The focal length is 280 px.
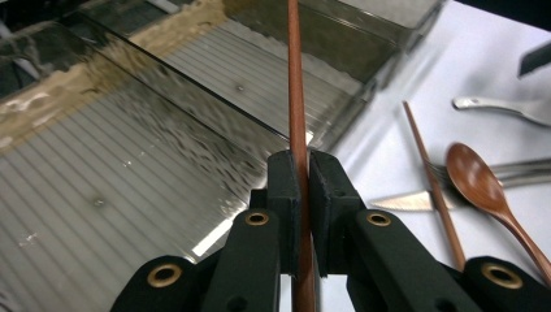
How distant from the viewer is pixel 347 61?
31.8 cm

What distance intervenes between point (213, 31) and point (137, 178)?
8.92 inches

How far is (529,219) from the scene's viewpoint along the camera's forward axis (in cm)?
24.6

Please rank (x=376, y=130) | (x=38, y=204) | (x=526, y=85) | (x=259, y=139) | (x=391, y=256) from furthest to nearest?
(x=526, y=85)
(x=376, y=130)
(x=38, y=204)
(x=259, y=139)
(x=391, y=256)

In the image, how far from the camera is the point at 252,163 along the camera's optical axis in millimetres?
181

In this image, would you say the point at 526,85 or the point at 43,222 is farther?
the point at 526,85

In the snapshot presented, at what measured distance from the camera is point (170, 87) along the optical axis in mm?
237

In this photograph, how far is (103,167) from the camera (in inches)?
9.78

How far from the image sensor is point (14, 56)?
0.235m

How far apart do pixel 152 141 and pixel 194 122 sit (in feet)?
0.308

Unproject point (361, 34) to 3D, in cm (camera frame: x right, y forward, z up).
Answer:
(8.9, 28.9, 12.5)

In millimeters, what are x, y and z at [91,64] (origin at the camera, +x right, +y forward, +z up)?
(-170, 258, 84)

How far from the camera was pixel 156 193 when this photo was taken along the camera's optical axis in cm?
23.8

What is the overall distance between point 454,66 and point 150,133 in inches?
14.67

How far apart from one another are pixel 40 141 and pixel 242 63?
218 mm

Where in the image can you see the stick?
(298, 98)

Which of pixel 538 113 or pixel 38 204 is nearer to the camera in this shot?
pixel 38 204

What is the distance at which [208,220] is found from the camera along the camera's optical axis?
227mm
